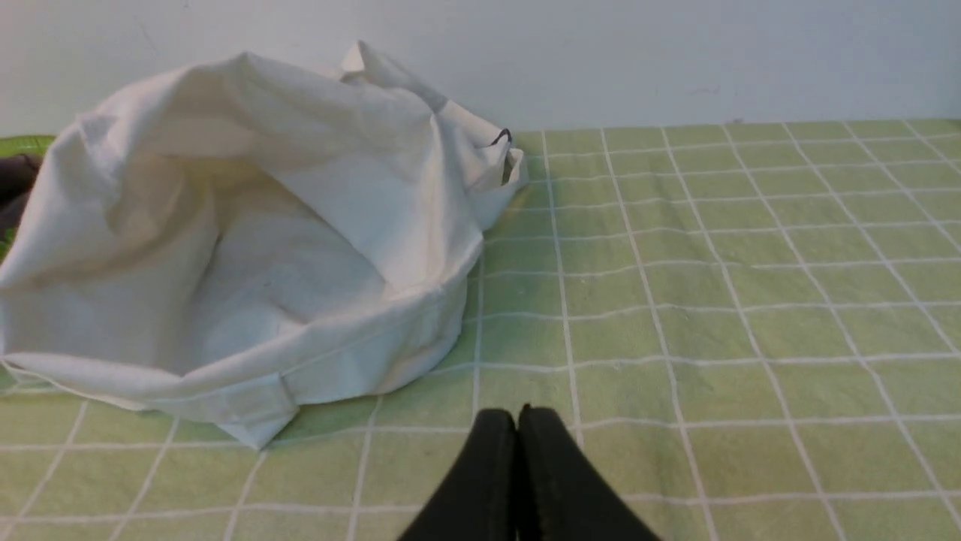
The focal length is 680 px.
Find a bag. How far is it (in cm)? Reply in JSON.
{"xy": [268, 197], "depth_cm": 42.0}
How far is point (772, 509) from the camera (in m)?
0.28
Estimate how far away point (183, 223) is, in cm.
35.4
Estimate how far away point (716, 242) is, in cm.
43.1
